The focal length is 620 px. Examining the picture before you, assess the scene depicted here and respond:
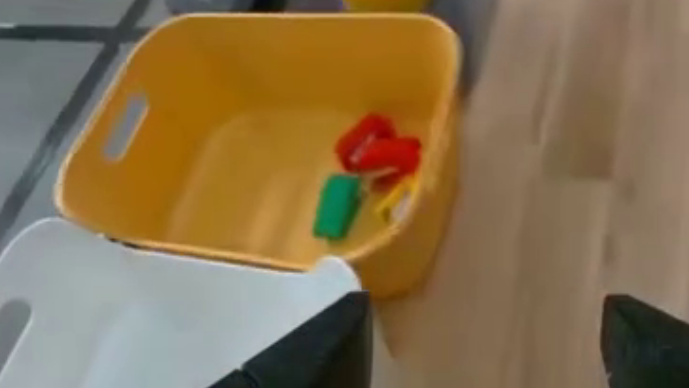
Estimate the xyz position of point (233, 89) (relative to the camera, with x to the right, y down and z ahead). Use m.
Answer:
(-0.072, -0.069, 0.428)

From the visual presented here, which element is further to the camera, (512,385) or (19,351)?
(19,351)

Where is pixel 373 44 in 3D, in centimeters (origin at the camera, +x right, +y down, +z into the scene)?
(1.8, -8.4, 35.1)

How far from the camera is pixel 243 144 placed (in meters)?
0.43

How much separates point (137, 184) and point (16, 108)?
1.97 m

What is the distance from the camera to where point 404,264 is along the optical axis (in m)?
0.30

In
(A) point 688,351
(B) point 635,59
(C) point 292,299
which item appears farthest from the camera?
(B) point 635,59

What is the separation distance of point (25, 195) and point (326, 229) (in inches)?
69.60

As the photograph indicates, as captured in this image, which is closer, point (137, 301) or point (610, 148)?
point (610, 148)

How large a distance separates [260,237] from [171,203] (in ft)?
0.22

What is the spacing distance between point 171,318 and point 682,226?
0.29 meters

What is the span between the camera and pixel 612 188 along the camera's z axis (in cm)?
32.4

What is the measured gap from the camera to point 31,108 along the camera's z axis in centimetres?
209.0

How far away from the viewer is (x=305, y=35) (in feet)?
1.20

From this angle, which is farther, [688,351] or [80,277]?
[80,277]

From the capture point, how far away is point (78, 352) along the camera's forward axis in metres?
0.36

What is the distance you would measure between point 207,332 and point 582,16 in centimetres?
31.1

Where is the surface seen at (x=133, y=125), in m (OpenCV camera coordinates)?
(-0.123, -0.040, 0.389)

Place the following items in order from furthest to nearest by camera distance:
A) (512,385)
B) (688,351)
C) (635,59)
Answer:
(635,59)
(512,385)
(688,351)

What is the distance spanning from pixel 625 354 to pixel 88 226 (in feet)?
1.00

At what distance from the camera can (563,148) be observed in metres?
0.35

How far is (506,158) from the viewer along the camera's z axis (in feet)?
1.18

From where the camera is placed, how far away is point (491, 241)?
1.090 ft
